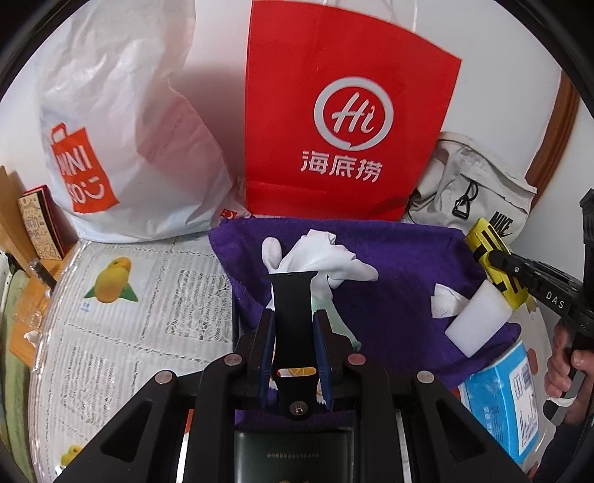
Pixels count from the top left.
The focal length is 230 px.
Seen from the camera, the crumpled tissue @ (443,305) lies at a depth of 0.234m.
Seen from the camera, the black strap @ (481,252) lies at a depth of 0.181m.
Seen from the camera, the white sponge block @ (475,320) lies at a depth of 0.177m.
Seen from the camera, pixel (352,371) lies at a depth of 0.069m.
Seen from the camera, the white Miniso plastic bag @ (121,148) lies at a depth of 0.126m.
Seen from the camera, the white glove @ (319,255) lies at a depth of 0.215m.
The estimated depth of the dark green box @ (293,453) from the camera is 0.098m.
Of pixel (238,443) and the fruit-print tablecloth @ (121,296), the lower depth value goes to pixel (238,443).
